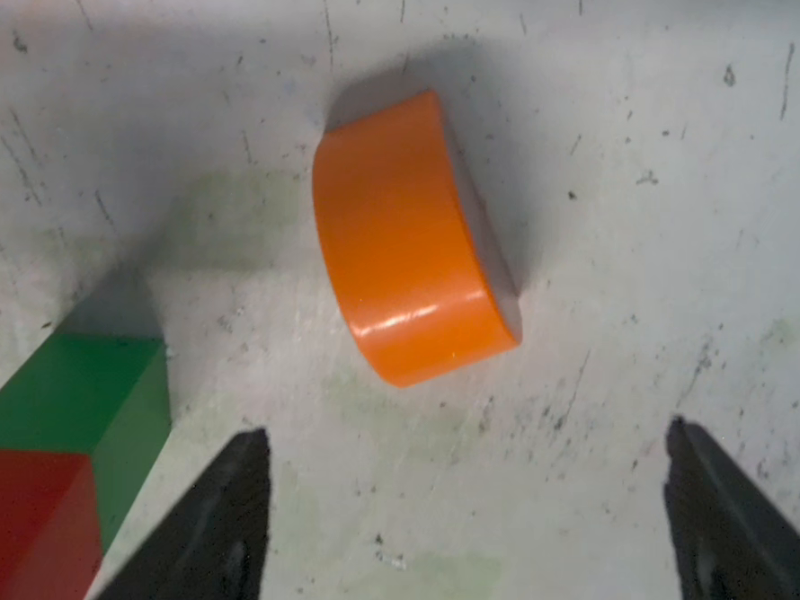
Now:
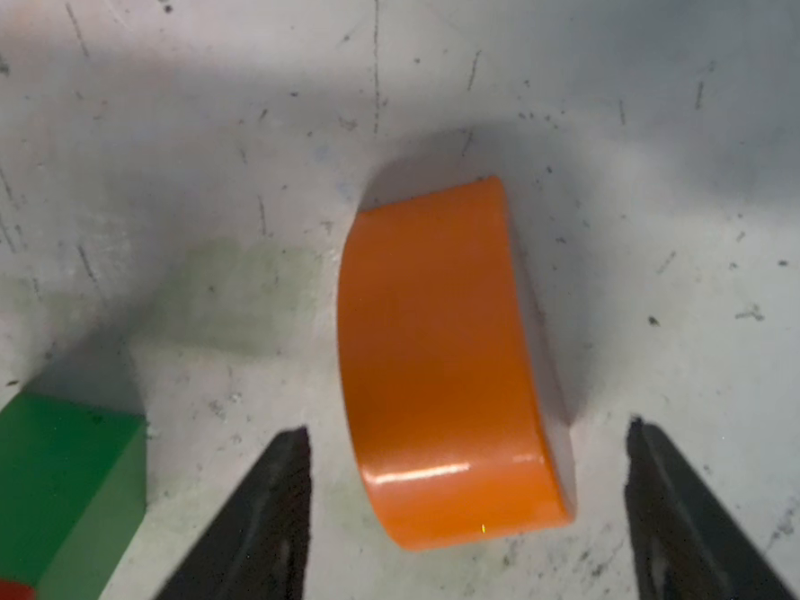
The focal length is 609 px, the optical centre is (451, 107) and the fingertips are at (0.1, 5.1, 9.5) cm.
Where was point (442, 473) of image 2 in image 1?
[414, 317]
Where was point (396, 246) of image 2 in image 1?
[355, 147]
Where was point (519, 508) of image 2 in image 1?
[477, 336]
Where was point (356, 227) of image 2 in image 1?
[323, 146]
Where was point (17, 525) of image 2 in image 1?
[66, 419]
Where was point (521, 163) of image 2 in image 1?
[451, 76]
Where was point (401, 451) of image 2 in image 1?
[380, 303]
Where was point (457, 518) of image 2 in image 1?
[432, 350]
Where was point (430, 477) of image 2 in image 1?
[405, 321]
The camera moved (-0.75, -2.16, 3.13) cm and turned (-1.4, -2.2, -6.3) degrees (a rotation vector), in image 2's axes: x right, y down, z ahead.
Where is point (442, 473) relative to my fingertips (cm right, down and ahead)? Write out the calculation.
Match in image 1: (414, 317)
Lens distortion: small
Corrected for the turn = (414, 317) rotated by (1.4, 2.2, 6.3) degrees = (416, 296)
Shift in y = 296 − 473 = -177 px
Pixels from centre = 296 − 107 = 189 px
Depth = (focal length × move down − pixels from centre × move ahead) / shift = (609 × (-2.16) − 189 × 3.13) / (-177) = (-1315.44 − 591.57) / (-177) = -1907.01 / (-177) = 10.8 cm
Right of the camera ≈ -0.2 cm
Down from the camera ≈ 6.1 cm
From the fingertips = (right, down, depth) − fingertips = (-0.2, 6.1, 10.8) − (0.1, 5.1, 9.5) = (-0.3, 1.0, 1.3) cm
Between the fingers? maybe
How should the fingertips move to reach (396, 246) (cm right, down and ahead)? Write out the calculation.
Match in image 1: (355, 147)
Lens distortion: small
Corrected for the turn = (355, 147) rotated by (1.4, 2.2, 6.3) degrees = (376, 123)
Shift in y = 123 − 246 = -123 px
Pixels from centre = 123 − 107 = 16 px
Depth = (focal length × move down − pixels from centre × move ahead) / shift = (609 × (-2.16) − 16 × 3.13) / (-123) = (-1315.44 − 50.08) / (-123) = -1365.52 / (-123) = 11.1 cm
Right of the camera = (x − centre x) × depth / focal length = (396 − 451) × 11.1 / 609 = -1.0 cm
Down from the camera = (y − centre y) × depth / focal length = (246 − 107) × 11.1 / 609 = 2.5 cm
From the fingertips = (right, down, depth) − fingertips = (-1.0, 2.5, 11.1) − (0.1, 5.1, 9.5) = (-1.1, -2.6, 1.6) cm
Between the fingers? no
